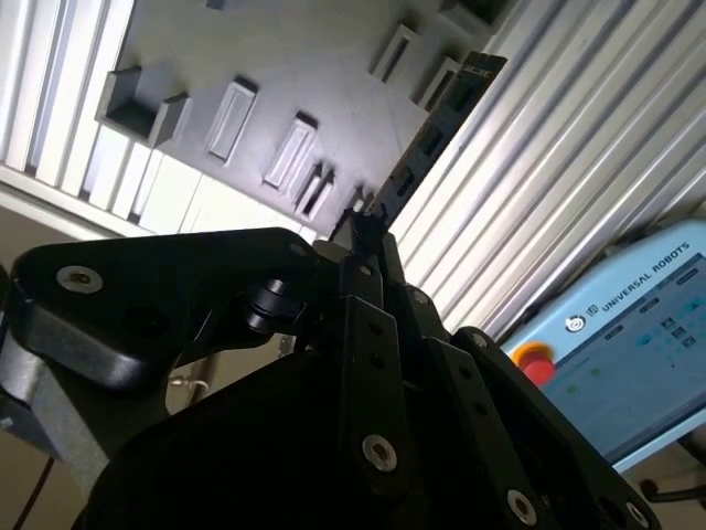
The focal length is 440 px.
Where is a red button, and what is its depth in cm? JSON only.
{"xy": [535, 364], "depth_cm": 36.9}
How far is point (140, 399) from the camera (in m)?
0.068
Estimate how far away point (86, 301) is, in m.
0.068
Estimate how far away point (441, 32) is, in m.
0.286
